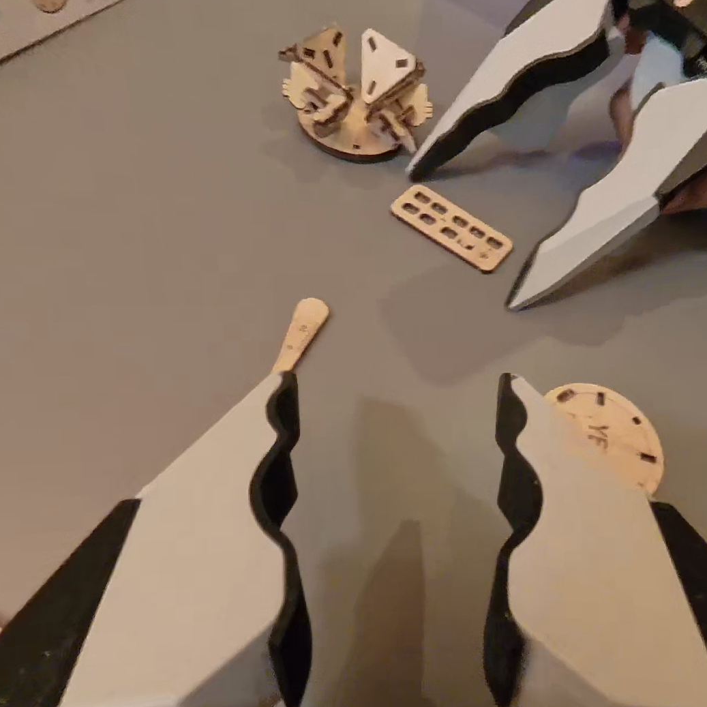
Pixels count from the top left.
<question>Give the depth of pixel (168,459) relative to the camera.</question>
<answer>17.8 centimetres</answer>
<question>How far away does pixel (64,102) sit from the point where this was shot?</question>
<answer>27.3 centimetres</answer>
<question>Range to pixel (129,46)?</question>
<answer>30.4 centimetres</answer>
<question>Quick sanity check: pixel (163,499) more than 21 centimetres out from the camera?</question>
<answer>no</answer>
